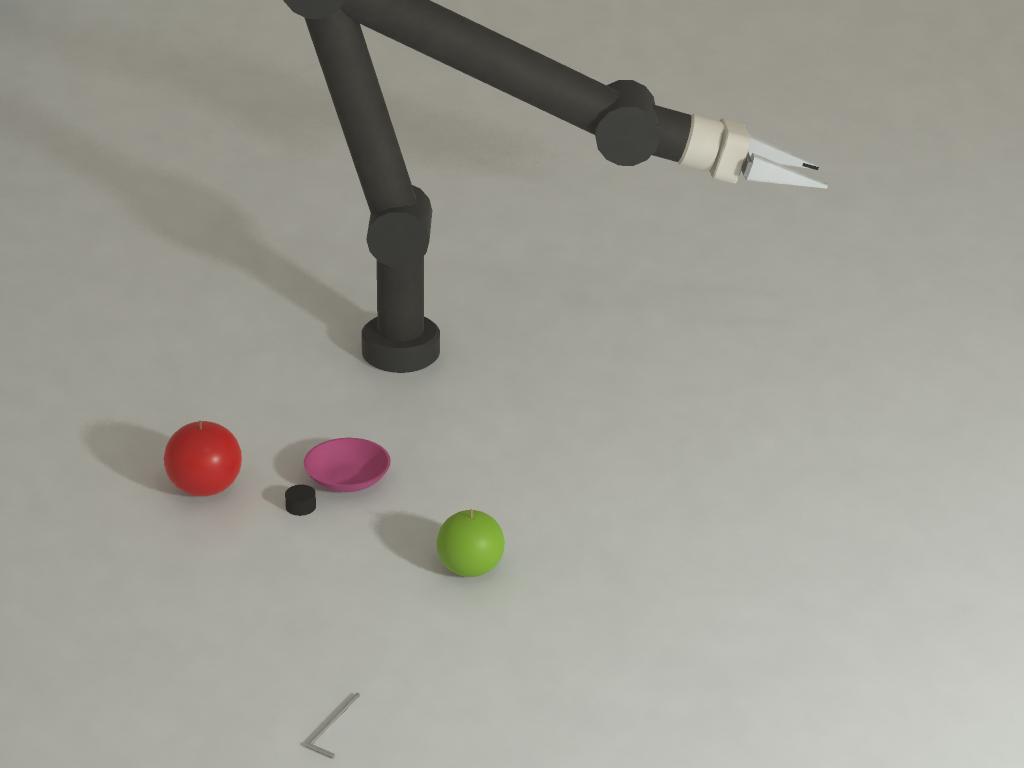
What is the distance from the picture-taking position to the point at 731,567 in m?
1.92

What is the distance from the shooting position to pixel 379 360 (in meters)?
2.23

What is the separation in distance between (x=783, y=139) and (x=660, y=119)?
815 mm

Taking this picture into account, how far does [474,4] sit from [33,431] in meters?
1.53

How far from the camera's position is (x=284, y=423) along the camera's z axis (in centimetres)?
213.7

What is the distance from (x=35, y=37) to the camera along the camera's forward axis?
10.356 feet

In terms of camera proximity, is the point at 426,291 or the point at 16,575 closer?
the point at 16,575

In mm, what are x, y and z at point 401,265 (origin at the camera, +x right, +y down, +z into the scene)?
(-131, -140, 2167)

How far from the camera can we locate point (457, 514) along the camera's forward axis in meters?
1.89

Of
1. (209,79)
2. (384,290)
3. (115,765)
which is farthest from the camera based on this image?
(209,79)

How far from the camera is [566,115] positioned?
2088 millimetres

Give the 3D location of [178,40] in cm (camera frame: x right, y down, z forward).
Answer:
(-57.5, -59.2, 316.1)

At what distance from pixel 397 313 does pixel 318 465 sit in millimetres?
256

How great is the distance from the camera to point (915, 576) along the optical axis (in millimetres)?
1916

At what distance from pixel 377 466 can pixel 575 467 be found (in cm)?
22.4

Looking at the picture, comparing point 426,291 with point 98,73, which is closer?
point 426,291

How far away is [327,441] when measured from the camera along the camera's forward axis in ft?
6.77
